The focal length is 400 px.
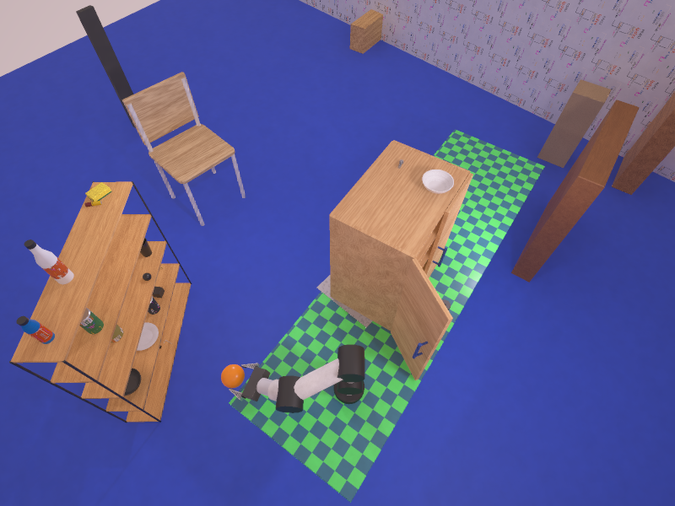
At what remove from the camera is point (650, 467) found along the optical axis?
2048mm

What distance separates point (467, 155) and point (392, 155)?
99.7cm

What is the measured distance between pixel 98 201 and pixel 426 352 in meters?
1.531

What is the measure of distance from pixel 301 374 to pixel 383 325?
15.32 inches

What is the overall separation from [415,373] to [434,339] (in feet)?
1.093

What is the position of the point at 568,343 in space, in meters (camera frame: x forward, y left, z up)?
(2.425, -1.397, -0.549)

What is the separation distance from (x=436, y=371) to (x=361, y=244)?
1326 millimetres

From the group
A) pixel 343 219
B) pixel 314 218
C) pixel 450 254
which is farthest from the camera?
pixel 314 218

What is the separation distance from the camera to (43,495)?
1956 millimetres

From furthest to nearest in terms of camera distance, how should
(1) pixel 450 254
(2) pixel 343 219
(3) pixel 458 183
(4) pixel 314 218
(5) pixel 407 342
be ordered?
(4) pixel 314 218 > (1) pixel 450 254 > (5) pixel 407 342 > (3) pixel 458 183 > (2) pixel 343 219

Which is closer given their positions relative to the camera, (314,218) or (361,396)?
(361,396)

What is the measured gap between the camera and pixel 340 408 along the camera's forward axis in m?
1.495

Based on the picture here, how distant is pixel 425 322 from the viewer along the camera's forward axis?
126.4 cm

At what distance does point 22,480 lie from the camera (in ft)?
6.534

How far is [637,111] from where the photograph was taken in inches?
89.12

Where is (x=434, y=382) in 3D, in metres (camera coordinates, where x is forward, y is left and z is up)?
(2.285, -0.551, -0.739)

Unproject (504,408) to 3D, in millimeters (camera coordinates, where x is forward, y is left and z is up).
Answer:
(2207, -923, -858)

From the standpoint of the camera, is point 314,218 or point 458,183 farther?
point 314,218

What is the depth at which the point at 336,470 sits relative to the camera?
1.379m

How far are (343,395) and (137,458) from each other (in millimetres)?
1302

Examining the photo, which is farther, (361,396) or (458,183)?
(361,396)

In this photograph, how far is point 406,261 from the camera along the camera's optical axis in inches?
49.12

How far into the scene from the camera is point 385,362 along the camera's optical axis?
1.597m
